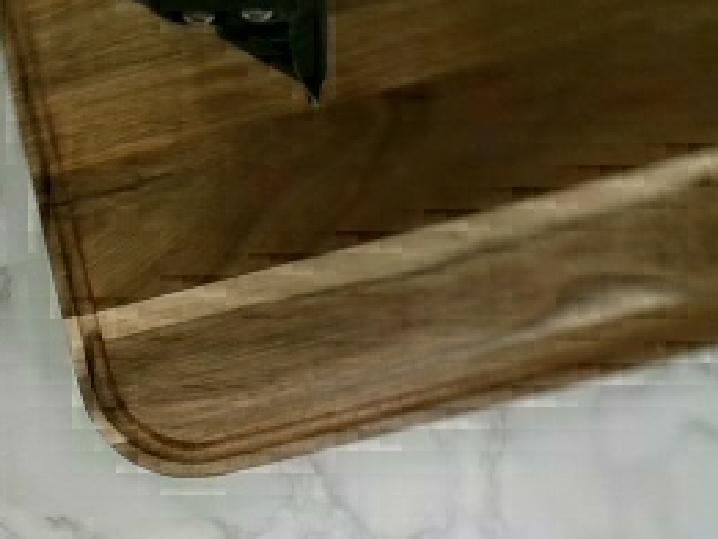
how far apart the spot at (x=259, y=446) and the spot at (x=188, y=446)
I need it in cm.
3.3 centimeters

Please tell me the depth of the spot at (x=235, y=485) as seen from the camera. I need it in cm.
40.7 centimeters

How far does the camera sit from the spot at (x=188, y=446) (cm)?
39.6 centimeters

Please determine how far apart the spot at (x=716, y=515) and the spot at (x=573, y=83) are. I need it in cm.
22.0 centimeters

Estimate the camera's range to the spot at (x=298, y=306). I need it in cm.
40.7 centimeters

Using depth, how far is the spot at (x=9, y=416) from the spot at (x=235, y=485) (cm)?
11.4 centimeters

How far does the spot at (x=9, y=416) lie from the point of view of this shot (cm)?
41.2 centimeters

